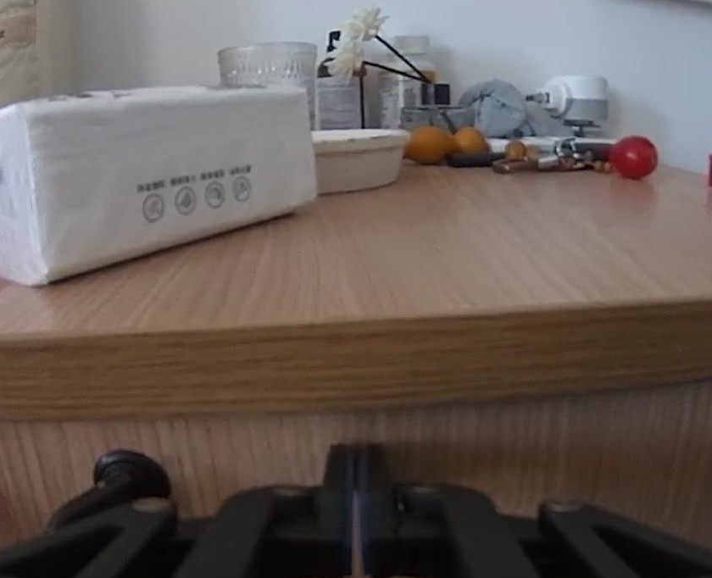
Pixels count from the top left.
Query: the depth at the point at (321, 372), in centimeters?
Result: approximately 14.6 cm
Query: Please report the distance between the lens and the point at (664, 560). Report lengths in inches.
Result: approximately 2.9 in
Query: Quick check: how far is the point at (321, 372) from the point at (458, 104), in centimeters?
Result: approximately 42.6 cm
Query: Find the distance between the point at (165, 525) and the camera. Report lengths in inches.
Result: approximately 3.5 in
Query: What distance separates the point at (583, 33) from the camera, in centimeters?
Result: approximately 56.0 cm
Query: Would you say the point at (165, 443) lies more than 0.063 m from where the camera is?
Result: yes
